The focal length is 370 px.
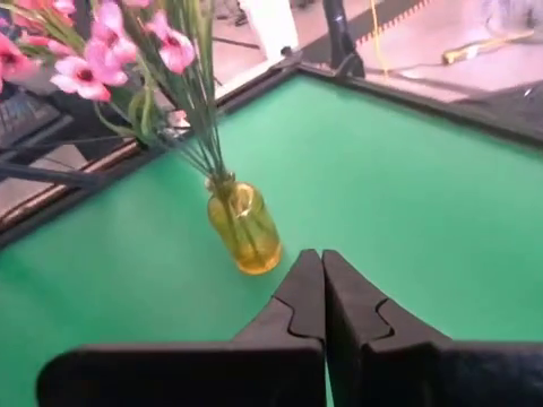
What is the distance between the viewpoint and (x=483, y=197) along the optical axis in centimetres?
42.1

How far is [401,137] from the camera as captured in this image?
0.560 m

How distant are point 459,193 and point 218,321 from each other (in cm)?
32.7

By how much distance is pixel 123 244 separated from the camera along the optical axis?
59.6 cm

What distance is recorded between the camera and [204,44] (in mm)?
295

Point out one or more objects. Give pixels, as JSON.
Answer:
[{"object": "yellow glass vase", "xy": [243, 227]}]

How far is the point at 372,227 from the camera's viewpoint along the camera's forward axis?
446 mm

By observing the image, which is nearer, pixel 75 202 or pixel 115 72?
pixel 115 72

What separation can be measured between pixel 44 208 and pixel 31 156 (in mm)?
285

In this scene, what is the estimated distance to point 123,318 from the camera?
0.474 metres

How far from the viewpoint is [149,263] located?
0.538 metres

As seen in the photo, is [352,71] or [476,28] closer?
[352,71]

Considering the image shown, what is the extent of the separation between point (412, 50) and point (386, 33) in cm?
47.8

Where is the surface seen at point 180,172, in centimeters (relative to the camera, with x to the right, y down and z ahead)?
(-17.4, -5.9, 71.0)

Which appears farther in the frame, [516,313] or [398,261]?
[398,261]

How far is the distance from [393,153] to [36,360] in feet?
1.824

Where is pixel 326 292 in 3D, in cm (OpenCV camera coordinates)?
(1.2, 1.9, 7.9)

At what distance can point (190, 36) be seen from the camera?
0.906 ft
